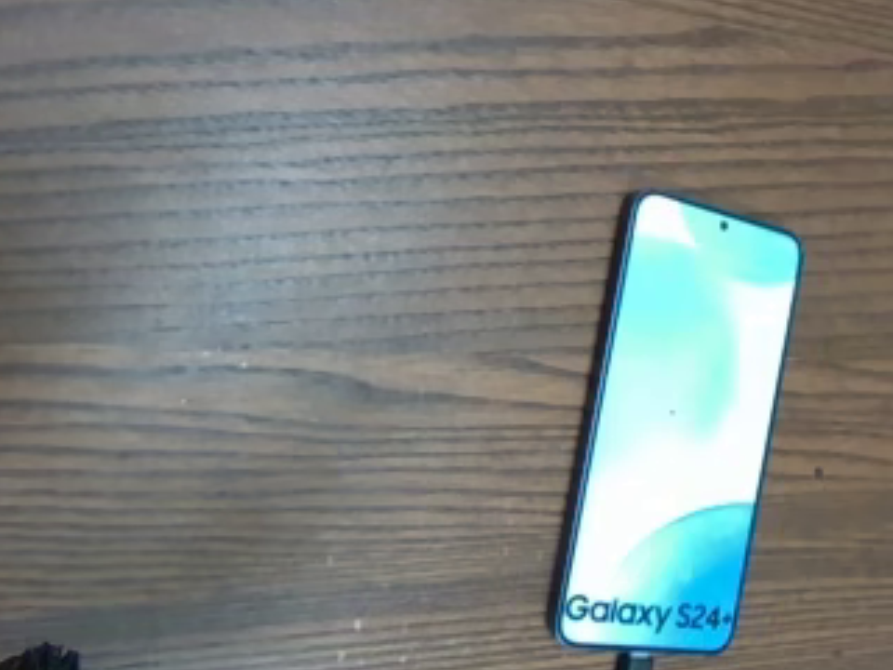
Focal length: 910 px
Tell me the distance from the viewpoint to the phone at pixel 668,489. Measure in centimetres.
31.8 cm, roughly.
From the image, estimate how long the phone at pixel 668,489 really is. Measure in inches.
It's about 6.1 in long.
